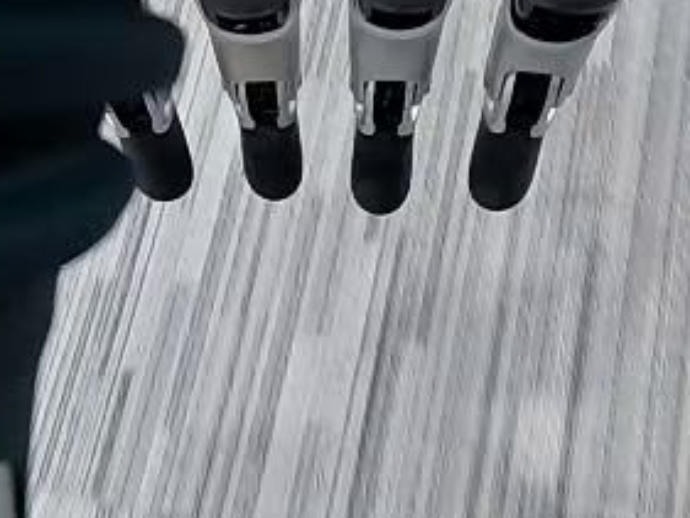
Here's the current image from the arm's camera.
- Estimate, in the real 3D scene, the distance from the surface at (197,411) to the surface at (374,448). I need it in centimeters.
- 18.4cm
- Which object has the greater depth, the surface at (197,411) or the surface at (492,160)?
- The surface at (197,411)
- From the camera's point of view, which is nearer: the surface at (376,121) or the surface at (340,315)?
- The surface at (376,121)
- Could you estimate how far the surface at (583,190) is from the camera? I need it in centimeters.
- 66.7cm
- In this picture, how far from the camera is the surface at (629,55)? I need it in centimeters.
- 70.0cm
